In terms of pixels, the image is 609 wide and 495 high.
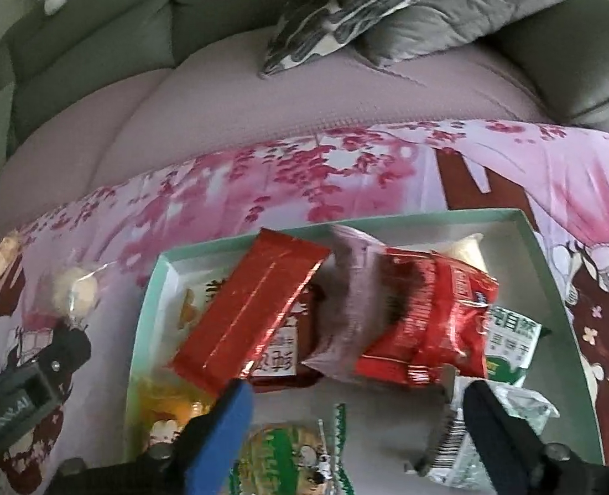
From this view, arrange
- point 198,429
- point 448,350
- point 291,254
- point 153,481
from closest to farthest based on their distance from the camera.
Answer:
1. point 153,481
2. point 198,429
3. point 448,350
4. point 291,254

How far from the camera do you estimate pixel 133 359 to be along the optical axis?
21.3 cm

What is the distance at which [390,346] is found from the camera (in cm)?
15.6

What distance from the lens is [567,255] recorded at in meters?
0.22

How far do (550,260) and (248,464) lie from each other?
0.26 meters

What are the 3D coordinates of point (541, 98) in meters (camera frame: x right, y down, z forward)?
(0.314, -0.222, 0.356)

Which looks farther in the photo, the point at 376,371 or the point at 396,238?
the point at 396,238

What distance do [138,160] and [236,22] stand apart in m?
0.54

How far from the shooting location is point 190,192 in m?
0.35

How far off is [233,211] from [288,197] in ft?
0.18

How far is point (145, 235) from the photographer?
330mm

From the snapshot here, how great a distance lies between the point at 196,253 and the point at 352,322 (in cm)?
14.8

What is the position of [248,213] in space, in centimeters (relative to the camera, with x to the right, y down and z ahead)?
(-5.2, -3.2, 30.9)

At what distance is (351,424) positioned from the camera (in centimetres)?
18.3

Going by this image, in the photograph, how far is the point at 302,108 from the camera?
408 millimetres

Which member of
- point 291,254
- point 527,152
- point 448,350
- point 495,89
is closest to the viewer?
point 448,350

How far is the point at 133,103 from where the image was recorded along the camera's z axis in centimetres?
70.3

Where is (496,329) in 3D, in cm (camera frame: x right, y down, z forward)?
(11.2, 4.6, 17.2)

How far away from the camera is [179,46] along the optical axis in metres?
0.80

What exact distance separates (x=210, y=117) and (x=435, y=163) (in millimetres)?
317

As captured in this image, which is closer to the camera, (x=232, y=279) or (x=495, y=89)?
(x=232, y=279)

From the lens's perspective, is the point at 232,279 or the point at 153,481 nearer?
the point at 153,481

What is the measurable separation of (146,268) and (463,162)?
0.32 meters
